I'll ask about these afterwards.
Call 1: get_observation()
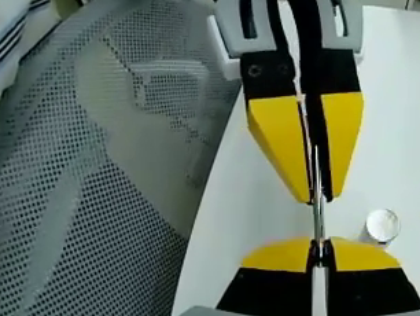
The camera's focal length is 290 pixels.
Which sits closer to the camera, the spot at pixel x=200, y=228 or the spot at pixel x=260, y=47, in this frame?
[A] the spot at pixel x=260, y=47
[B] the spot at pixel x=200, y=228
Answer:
[A] the spot at pixel x=260, y=47
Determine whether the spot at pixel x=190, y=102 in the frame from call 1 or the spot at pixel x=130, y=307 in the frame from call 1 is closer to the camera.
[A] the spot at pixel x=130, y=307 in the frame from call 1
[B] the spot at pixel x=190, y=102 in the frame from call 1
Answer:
[A] the spot at pixel x=130, y=307 in the frame from call 1
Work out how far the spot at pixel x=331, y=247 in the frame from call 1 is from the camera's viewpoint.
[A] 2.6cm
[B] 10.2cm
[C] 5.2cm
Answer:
[B] 10.2cm
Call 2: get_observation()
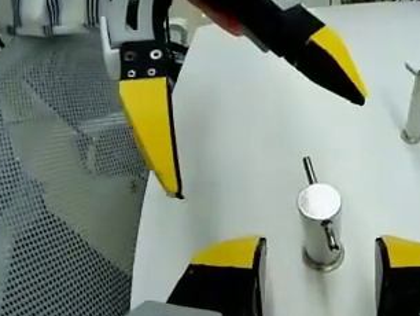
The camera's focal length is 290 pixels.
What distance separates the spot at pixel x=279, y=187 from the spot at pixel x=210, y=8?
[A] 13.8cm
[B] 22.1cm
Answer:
[A] 13.8cm
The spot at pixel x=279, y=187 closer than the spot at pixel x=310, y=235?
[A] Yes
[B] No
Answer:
[B] No
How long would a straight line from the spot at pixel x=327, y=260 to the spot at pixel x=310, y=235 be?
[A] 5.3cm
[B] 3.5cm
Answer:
[B] 3.5cm
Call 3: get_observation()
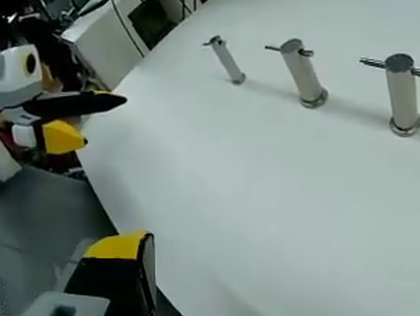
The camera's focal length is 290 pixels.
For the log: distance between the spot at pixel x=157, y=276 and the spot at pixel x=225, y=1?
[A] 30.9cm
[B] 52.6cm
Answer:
[B] 52.6cm
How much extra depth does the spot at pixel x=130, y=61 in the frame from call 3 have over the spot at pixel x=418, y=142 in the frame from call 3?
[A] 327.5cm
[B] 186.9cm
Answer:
[B] 186.9cm
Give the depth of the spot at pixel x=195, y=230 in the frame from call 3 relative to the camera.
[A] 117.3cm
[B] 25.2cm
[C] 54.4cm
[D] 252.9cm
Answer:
[B] 25.2cm
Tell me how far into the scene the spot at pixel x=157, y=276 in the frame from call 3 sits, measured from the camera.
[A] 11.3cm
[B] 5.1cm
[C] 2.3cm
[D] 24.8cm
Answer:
[D] 24.8cm
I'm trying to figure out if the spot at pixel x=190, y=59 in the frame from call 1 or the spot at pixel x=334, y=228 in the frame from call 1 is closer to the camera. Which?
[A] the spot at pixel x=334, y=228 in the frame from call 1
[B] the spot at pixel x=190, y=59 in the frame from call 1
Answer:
[A] the spot at pixel x=334, y=228 in the frame from call 1
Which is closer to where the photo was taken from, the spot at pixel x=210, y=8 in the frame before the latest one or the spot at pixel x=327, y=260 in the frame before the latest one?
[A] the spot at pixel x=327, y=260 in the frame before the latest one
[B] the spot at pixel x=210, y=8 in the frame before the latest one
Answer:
[A] the spot at pixel x=327, y=260 in the frame before the latest one
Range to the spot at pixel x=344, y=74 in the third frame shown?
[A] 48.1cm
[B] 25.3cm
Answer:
[B] 25.3cm
